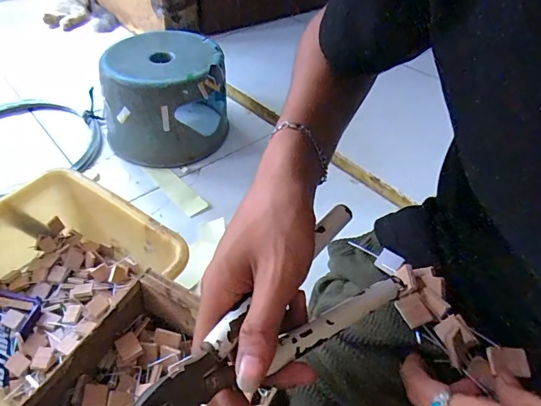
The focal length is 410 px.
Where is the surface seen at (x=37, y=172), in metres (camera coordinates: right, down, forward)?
(-0.784, -0.102, 1.274)

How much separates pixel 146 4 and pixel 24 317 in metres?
0.851

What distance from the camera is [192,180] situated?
2.384 feet

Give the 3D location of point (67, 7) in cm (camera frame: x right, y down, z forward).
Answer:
(-58.4, -56.4, 110.0)

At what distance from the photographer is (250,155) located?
0.802 metres

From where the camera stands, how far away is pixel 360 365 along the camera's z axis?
0.329 metres

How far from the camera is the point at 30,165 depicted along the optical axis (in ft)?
4.295

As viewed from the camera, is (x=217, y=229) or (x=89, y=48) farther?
(x=89, y=48)

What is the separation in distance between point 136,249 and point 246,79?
1.807 ft

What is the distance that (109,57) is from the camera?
2.219 ft

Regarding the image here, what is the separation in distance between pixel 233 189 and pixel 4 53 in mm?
885

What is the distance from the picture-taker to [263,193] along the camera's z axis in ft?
0.863

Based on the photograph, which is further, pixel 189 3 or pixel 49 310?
pixel 189 3

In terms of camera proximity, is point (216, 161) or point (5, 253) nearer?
point (5, 253)

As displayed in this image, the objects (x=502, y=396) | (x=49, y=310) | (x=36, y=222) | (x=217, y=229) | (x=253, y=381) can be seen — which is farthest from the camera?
(x=217, y=229)

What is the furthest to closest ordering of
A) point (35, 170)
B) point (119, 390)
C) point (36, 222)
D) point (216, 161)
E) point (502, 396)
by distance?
point (35, 170), point (216, 161), point (36, 222), point (119, 390), point (502, 396)

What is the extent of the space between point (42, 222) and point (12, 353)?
0.617ft

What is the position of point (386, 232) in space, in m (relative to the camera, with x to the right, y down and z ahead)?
(0.117, 0.031, 0.449)

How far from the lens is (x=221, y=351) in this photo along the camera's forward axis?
24.0 centimetres

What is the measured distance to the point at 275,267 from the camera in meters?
0.245

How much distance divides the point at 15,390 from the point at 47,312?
0.306 feet

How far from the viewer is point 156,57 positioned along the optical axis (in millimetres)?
713
